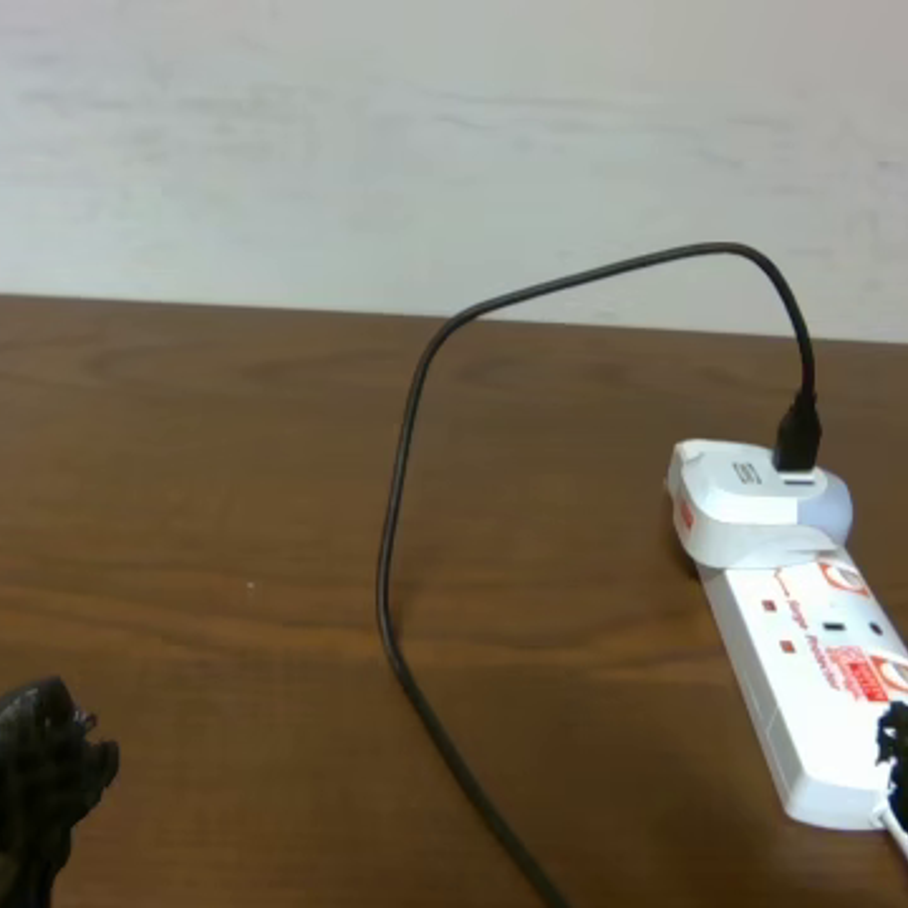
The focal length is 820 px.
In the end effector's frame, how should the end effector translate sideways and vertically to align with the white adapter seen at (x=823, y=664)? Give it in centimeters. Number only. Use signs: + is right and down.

[12.4, 12.2]

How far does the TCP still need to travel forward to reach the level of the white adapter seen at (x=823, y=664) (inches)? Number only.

6.5

